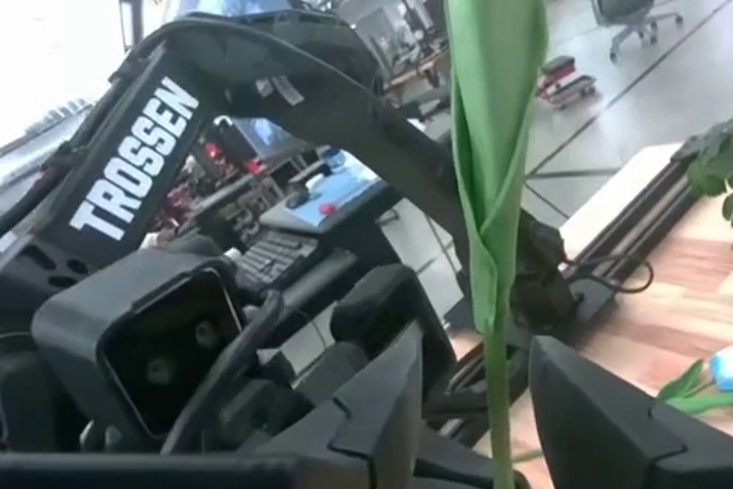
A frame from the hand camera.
| sideways offset of the green stem @ [497, 371] from fingertips (mm; positive means left) | -3 |
